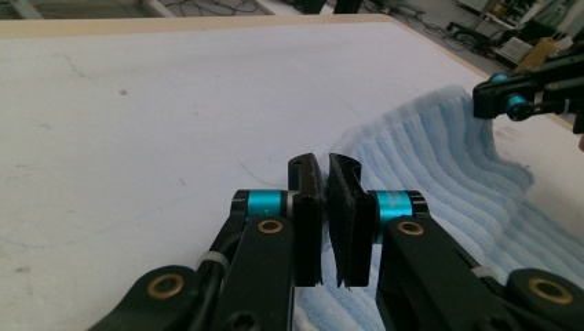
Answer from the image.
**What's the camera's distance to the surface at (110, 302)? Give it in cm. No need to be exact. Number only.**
14

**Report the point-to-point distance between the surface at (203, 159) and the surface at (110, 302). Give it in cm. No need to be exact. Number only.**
10

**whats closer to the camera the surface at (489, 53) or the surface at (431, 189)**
surface at (431, 189)

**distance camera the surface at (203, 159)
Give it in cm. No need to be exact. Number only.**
21

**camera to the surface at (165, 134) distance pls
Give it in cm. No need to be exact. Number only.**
22

